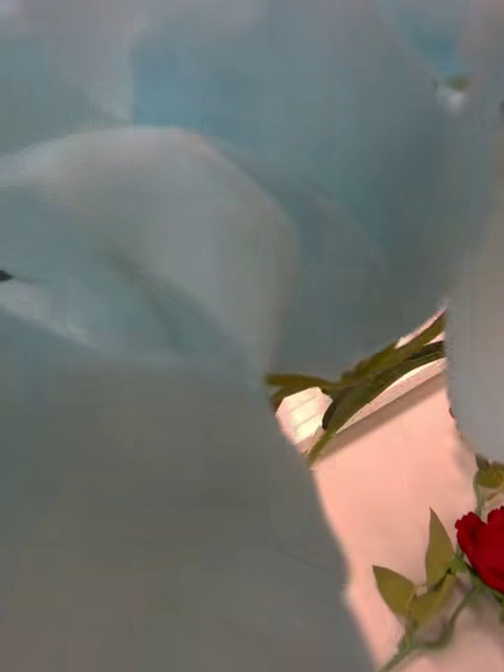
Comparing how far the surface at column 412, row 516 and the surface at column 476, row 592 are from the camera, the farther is the surface at column 412, row 516.
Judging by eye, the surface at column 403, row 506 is 47.2 centimetres from the camera.
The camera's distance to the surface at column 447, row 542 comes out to 38.2 centimetres.
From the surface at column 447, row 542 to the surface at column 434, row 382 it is 26.4 centimetres.
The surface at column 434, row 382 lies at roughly 59.9 centimetres from the camera.
